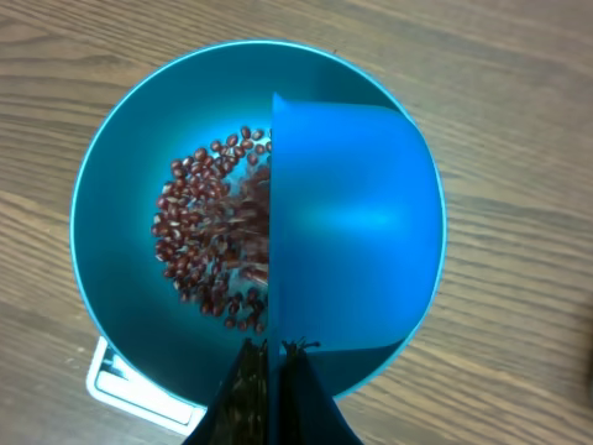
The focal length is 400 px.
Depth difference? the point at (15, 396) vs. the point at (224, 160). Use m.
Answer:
Approximately 0.037 m.
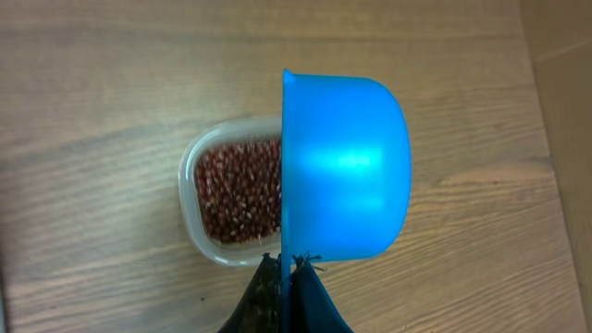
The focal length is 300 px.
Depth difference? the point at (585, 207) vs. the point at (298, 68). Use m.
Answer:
Approximately 0.122 m.
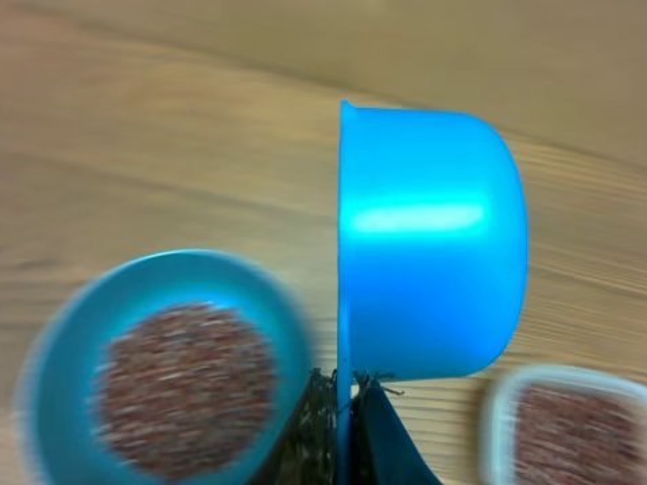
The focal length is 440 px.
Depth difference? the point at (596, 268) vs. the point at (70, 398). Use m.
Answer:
Approximately 0.163 m.
